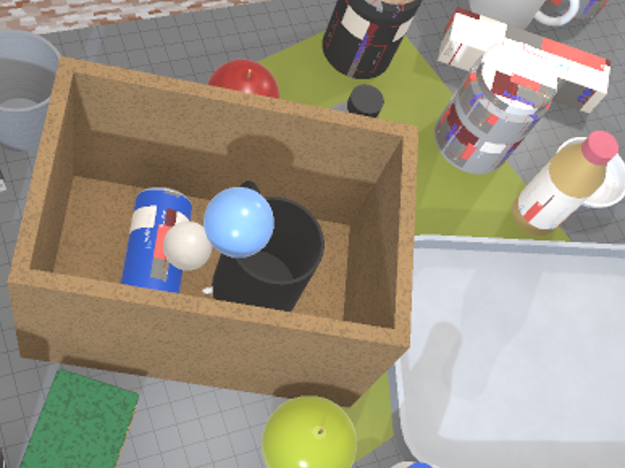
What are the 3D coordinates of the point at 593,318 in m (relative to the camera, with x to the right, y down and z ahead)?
(0.284, 0.086, 0.948)

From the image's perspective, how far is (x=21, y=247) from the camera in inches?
26.10

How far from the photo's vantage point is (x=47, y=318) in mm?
707

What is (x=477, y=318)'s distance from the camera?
917 mm

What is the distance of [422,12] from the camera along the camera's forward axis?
1080 millimetres

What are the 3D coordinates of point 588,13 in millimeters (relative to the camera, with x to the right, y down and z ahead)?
(322, -256, 1115)

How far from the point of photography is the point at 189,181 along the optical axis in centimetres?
87.7

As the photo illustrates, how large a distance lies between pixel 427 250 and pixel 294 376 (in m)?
0.23

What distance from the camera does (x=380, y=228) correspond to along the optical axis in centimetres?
80.5

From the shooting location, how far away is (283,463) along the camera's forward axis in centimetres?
75.1

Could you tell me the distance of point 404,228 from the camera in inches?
29.34

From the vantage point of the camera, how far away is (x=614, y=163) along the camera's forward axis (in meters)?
1.03

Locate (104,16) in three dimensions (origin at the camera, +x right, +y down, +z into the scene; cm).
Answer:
(-42.9, -44.6, 191.4)
